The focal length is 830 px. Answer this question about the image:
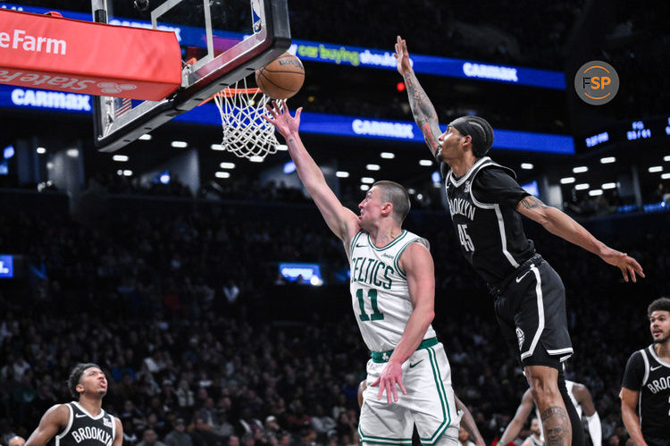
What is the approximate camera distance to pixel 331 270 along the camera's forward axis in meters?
24.2

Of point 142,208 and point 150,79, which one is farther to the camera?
point 142,208

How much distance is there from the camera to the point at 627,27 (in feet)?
108

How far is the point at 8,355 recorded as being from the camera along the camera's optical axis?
14.9m

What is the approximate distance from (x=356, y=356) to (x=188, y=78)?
14.4m

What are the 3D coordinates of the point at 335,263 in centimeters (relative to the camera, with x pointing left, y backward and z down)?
(-1, -2450, 119)

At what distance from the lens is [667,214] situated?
29734mm

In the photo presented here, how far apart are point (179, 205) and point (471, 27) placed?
15.9 meters

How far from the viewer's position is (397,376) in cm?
436

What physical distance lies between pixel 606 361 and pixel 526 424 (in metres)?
6.50

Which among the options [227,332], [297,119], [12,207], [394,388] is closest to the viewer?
[394,388]

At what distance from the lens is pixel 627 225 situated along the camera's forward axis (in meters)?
30.7

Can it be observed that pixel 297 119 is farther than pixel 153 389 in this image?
No

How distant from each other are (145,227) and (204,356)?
250 inches

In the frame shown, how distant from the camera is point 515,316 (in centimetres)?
476

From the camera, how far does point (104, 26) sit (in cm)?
607

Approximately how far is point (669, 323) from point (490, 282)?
1957mm

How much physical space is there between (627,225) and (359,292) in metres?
28.0

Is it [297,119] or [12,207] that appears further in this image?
[12,207]

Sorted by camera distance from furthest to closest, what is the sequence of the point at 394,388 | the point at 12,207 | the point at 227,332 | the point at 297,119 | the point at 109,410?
the point at 12,207 > the point at 227,332 > the point at 109,410 > the point at 297,119 > the point at 394,388

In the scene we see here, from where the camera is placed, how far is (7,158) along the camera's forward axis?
26.5 metres

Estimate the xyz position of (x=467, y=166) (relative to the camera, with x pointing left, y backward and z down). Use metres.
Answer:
(-0.79, -4.96, -0.34)

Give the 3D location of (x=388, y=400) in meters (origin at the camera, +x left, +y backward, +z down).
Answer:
(-0.29, -4.50, 0.97)
